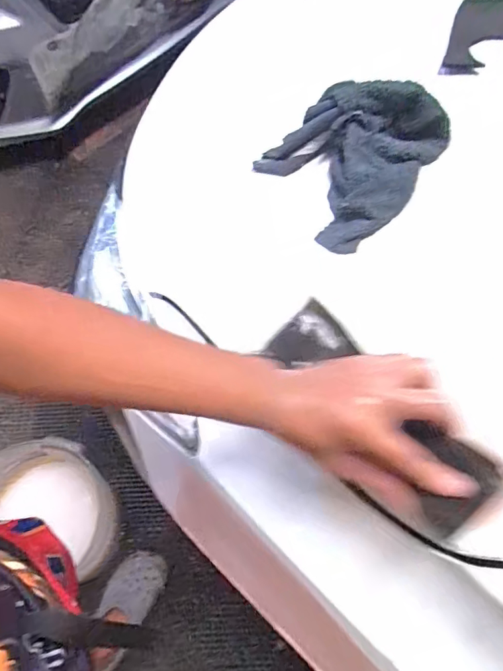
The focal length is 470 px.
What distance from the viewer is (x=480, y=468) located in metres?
0.36

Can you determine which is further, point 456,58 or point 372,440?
point 456,58

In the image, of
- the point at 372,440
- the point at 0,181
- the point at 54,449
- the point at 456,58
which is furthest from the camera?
the point at 0,181

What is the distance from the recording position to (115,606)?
1.11 meters

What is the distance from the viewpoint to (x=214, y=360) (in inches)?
14.74

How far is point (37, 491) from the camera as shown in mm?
1133

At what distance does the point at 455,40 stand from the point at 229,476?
2.008 ft

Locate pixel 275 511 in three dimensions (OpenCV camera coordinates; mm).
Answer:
(25, 182, 491)

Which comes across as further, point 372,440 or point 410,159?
point 410,159

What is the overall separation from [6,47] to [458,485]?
1.72 m

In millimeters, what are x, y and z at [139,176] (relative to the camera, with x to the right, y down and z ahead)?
(-202, -287, 855)

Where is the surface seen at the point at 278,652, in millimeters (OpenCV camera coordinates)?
(64, 758, 1135)

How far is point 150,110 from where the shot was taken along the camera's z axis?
2.719 feet

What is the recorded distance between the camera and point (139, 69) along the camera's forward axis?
1.83 meters

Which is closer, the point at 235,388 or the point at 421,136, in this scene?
the point at 235,388

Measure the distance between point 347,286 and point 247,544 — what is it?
0.61m

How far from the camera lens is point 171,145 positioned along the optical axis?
2.990ft

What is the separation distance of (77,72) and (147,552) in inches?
59.61

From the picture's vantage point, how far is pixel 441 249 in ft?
2.87

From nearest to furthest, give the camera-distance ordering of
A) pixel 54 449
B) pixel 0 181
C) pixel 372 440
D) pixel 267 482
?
pixel 372 440 → pixel 267 482 → pixel 54 449 → pixel 0 181

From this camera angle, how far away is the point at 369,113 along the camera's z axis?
1.723 feet

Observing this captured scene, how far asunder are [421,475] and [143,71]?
195.9 centimetres

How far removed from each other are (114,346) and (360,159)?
35.5 centimetres
